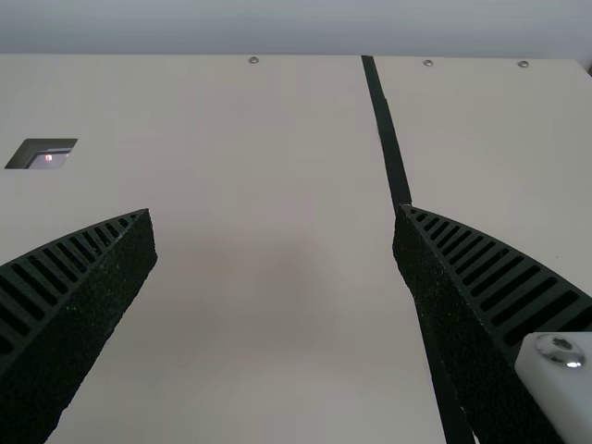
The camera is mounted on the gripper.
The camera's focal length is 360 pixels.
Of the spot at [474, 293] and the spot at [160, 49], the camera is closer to the spot at [474, 293].
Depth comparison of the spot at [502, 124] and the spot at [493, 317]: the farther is the spot at [502, 124].
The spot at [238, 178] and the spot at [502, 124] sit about 12.8 inches from each other.
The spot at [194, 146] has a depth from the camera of 16.3 inches.
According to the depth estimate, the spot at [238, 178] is 15.0 inches from the camera.
